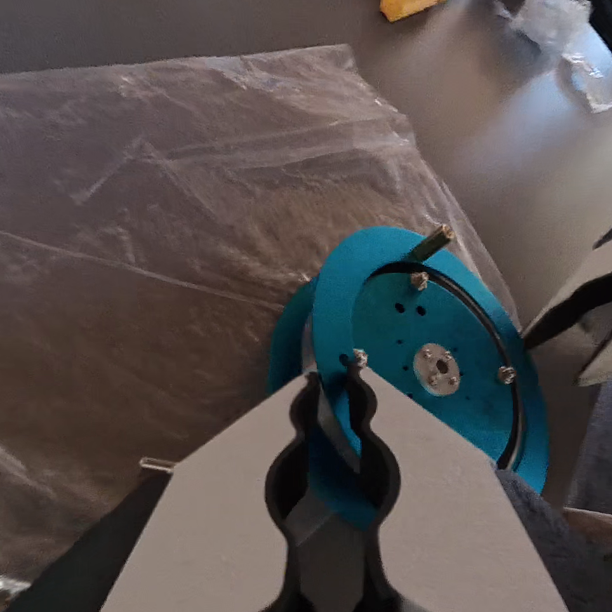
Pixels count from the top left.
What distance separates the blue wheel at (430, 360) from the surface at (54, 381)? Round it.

Roughly 0.12 m

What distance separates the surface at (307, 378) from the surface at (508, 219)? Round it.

Roughly 0.23 m

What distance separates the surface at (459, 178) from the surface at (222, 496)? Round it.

Roughly 0.26 m

